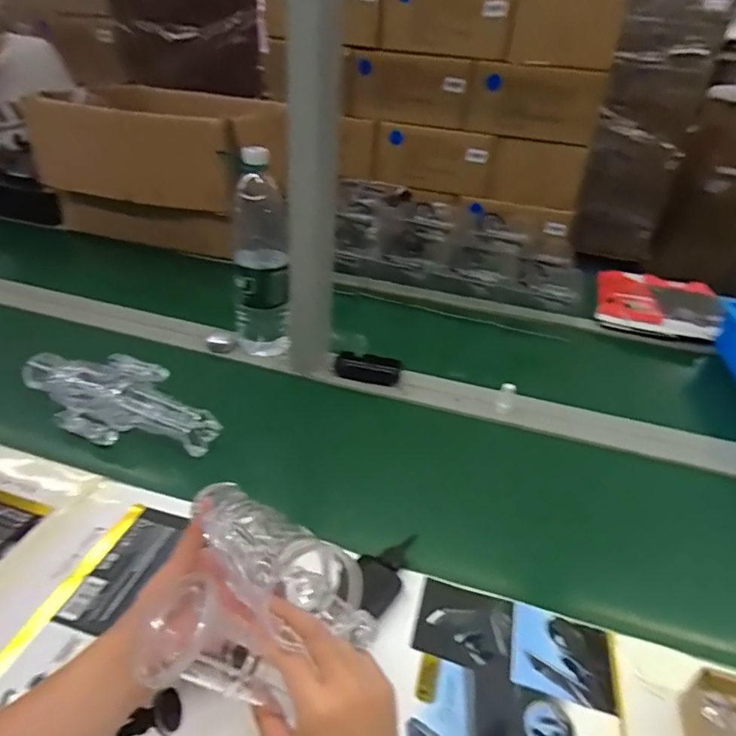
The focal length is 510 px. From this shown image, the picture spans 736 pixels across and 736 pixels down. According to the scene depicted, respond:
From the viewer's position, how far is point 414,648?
47.0 centimetres

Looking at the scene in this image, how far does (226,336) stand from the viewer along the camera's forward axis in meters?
0.905

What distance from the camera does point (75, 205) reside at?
1269mm

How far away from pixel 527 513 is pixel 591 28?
1.385 m

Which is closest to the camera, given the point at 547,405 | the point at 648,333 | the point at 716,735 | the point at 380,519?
the point at 716,735

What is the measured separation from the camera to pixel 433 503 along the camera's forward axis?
0.876 metres

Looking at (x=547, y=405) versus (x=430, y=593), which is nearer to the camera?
(x=430, y=593)

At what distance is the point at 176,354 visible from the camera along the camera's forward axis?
885 millimetres

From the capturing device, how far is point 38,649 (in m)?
0.444

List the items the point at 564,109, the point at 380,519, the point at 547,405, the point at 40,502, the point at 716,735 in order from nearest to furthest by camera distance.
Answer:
the point at 716,735
the point at 40,502
the point at 547,405
the point at 380,519
the point at 564,109

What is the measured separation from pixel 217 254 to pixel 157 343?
1.276ft

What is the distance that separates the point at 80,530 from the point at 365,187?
104.9cm

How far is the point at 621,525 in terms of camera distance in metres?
0.800

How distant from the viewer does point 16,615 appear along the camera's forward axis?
0.481 metres

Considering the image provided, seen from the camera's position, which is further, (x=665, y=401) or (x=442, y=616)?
(x=665, y=401)

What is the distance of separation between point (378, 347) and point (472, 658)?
696mm

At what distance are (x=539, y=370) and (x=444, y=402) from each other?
1.181 feet

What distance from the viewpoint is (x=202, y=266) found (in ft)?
4.260

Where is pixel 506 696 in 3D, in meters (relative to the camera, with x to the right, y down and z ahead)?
(0.119, 0.284, 0.444)

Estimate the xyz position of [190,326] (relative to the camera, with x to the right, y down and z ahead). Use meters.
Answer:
(-0.328, -0.077, 0.952)

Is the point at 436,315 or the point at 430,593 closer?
the point at 430,593

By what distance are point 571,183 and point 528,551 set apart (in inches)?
56.93

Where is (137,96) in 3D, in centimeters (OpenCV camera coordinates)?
(-69.1, -81.3, 153.9)
